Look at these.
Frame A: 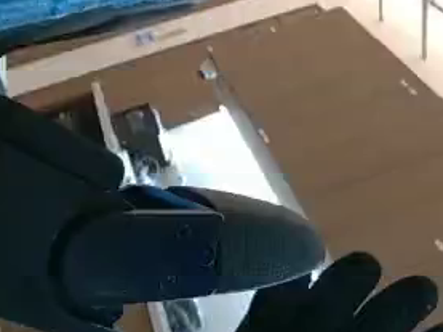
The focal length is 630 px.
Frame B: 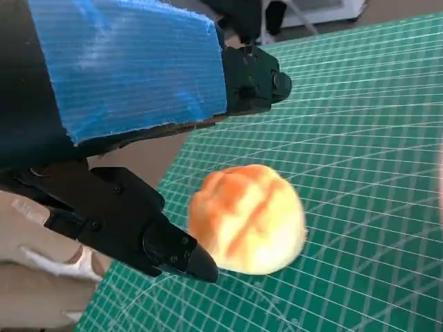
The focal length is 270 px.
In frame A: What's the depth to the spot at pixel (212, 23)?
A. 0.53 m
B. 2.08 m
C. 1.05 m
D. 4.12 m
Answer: D.
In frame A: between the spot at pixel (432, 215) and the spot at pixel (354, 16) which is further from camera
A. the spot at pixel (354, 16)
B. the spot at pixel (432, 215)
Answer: A.
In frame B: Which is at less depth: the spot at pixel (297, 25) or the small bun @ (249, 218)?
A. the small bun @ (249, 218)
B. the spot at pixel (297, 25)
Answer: A.
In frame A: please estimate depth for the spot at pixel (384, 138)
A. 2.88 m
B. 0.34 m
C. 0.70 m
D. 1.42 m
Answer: A.
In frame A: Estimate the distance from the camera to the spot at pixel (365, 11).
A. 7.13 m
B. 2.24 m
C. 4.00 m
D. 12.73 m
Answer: C.
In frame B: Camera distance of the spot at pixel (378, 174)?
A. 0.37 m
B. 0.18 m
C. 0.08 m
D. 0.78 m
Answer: B.
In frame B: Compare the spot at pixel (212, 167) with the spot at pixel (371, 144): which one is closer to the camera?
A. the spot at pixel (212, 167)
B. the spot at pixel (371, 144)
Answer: B.
